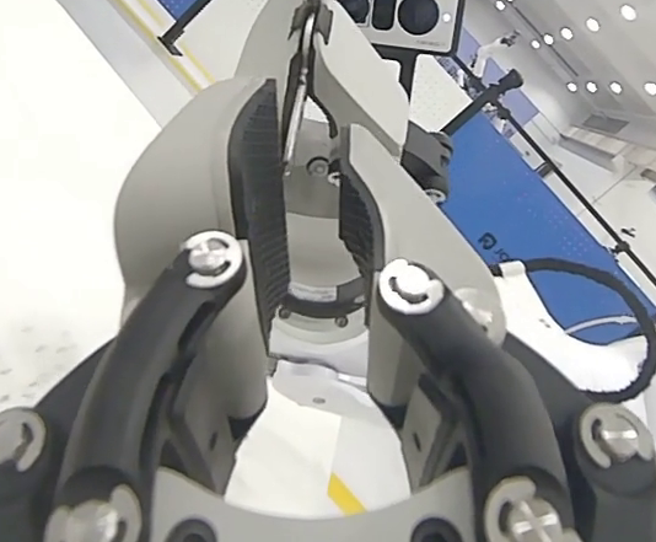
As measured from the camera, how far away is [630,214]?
6366 millimetres

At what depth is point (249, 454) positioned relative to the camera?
48.7 centimetres

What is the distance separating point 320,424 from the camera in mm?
610

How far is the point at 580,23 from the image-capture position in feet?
20.325

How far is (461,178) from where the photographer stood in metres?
3.278

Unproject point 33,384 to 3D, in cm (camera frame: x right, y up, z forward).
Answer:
(-16.6, -6.3, 34.7)

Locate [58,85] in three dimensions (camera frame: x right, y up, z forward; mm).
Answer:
(-270, 181, 558)

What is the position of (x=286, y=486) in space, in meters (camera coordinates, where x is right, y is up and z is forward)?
(-0.033, -0.167, 0.506)

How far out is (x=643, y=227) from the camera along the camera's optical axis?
6.350 meters

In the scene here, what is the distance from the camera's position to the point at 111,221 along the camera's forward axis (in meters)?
0.500

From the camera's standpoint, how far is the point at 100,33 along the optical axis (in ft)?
8.469

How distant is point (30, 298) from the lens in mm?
379
